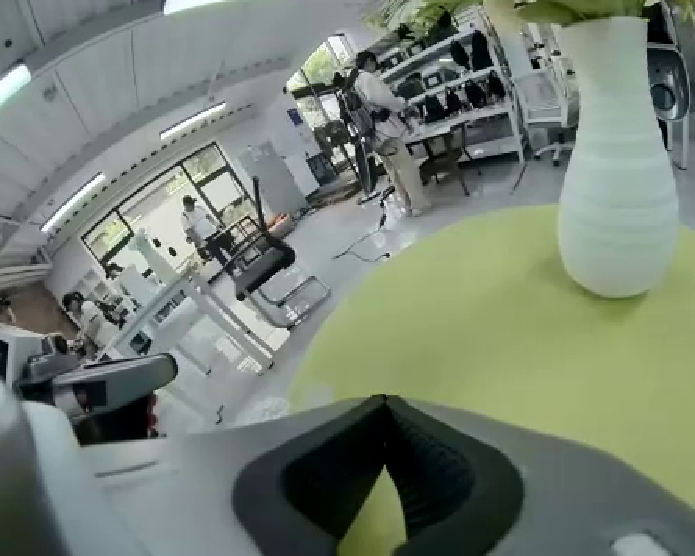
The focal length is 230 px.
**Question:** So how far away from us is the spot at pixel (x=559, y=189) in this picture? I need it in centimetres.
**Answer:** 125.1 cm.

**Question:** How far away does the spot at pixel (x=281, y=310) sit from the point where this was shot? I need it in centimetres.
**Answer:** 197.7 cm.

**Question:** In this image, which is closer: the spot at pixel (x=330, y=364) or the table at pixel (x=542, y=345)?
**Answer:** The table at pixel (x=542, y=345).

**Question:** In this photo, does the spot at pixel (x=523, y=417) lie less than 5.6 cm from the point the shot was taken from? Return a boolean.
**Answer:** False

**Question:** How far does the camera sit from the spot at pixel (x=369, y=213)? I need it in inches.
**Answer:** 111.3 in.

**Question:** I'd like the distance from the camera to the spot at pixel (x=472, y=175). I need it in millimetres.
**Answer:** 2185 mm.

